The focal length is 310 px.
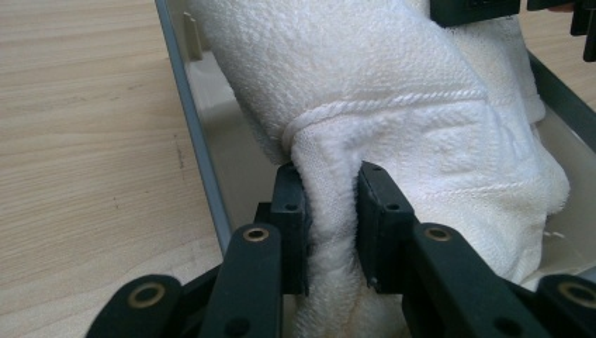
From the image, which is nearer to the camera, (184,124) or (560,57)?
(184,124)

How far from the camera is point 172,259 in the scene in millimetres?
177

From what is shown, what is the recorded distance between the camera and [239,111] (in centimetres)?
23.7

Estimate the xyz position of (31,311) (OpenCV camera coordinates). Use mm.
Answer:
(-136, 73, 155)

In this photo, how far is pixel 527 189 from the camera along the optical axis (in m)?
0.130

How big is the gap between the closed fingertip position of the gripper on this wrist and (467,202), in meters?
0.059

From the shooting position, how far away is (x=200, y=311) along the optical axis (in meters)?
0.065

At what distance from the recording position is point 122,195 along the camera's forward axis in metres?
0.193

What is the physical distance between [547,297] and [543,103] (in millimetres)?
169

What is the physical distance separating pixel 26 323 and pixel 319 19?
0.650 feet

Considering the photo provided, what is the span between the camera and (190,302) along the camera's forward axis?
63 millimetres

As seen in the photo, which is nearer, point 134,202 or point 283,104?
point 283,104

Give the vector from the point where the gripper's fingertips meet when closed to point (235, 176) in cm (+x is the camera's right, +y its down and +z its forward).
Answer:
(-5.2, -0.2, 9.5)

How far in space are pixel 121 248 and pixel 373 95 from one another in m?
0.164

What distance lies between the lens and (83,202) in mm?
187

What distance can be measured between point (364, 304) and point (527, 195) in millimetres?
94

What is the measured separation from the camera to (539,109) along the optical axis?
0.175 meters

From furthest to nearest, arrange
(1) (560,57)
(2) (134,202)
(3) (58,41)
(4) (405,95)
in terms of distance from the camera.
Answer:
1. (1) (560,57)
2. (3) (58,41)
3. (2) (134,202)
4. (4) (405,95)

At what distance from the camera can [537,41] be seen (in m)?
0.354

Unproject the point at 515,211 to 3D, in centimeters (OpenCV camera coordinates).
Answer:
(9.6, 1.9, 13.4)

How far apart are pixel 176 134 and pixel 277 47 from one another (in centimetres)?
15.6

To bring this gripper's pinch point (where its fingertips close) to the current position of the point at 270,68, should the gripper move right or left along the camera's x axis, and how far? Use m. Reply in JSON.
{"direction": "left", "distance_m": 0.018}

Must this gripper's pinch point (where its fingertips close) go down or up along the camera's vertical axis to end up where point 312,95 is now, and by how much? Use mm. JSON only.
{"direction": "up", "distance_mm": 30}

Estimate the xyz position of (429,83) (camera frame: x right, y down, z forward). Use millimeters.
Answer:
(47, -31, 109)

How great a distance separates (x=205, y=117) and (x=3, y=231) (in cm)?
13.6

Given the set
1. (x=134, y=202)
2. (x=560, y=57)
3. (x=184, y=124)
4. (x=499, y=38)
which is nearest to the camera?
(x=499, y=38)

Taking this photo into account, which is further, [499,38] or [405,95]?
[499,38]
